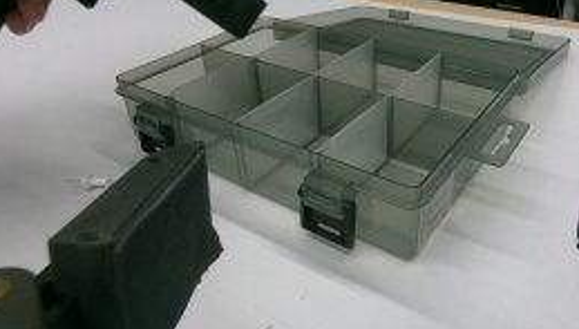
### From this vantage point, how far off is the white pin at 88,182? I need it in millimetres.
approx. 289 millimetres

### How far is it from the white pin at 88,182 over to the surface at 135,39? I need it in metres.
approx. 0.234 metres

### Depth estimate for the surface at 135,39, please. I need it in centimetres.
approx. 48.1 centimetres

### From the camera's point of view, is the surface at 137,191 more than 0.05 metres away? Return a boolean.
true

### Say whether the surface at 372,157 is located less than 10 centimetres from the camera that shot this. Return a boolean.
false

